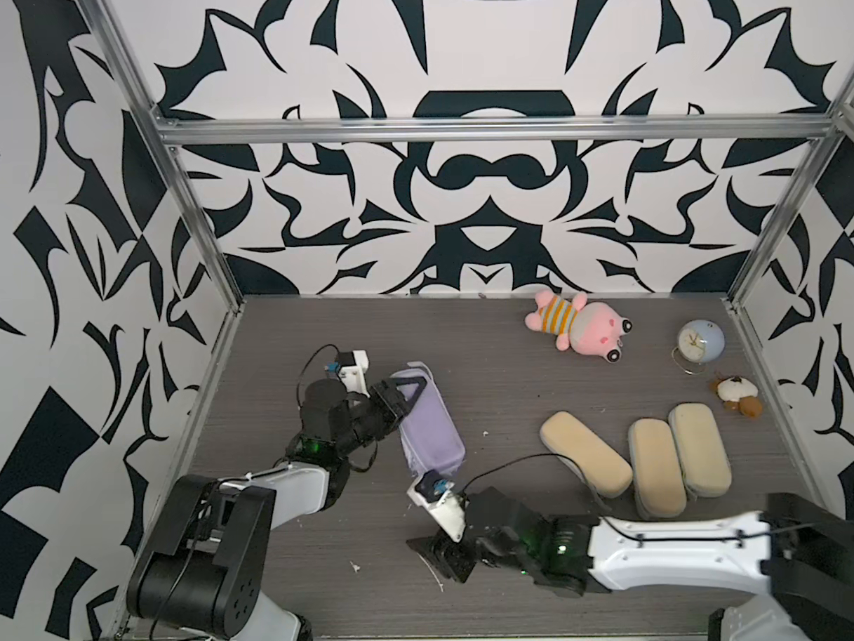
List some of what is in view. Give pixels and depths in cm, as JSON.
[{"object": "pink plush toy", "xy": [586, 327], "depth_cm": 109.4}, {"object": "brown white plush toy", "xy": [738, 393], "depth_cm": 103.1}, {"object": "blue alarm clock", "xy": [701, 342], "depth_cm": 105.1}]
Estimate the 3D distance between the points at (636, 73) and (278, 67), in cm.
59.6
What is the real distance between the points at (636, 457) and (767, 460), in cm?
25.2
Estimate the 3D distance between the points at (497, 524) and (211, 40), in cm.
85.7
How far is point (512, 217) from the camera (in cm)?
111.8
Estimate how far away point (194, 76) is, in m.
0.886
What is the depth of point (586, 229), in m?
1.139
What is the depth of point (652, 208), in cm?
110.1
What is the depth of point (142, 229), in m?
0.943
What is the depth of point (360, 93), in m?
0.913
